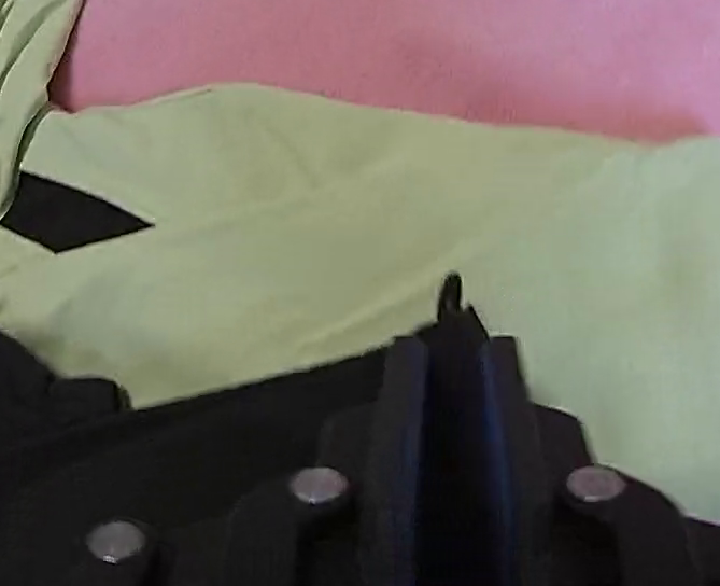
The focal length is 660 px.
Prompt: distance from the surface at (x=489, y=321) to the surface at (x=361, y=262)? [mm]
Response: 40 millimetres

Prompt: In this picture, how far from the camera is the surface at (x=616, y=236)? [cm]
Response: 15.8 centimetres

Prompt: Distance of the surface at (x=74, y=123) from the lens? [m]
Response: 0.233 metres

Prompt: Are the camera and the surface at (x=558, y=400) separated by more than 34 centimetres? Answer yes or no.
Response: no

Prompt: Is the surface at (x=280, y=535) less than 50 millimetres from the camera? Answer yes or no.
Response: no

